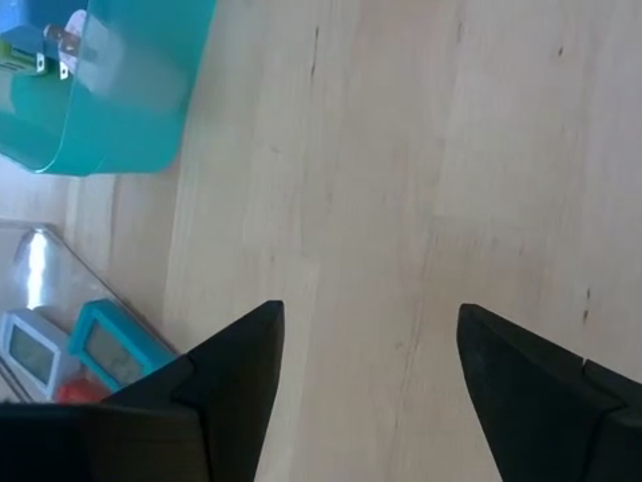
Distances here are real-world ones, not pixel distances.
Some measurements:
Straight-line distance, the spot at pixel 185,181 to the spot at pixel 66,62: 3 inches.
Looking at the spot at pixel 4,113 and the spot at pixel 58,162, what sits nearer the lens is the spot at pixel 58,162.
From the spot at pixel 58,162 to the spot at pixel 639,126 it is 9 inches.
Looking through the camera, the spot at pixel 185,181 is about 9 inches away.
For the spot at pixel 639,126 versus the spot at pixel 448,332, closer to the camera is the spot at pixel 639,126.
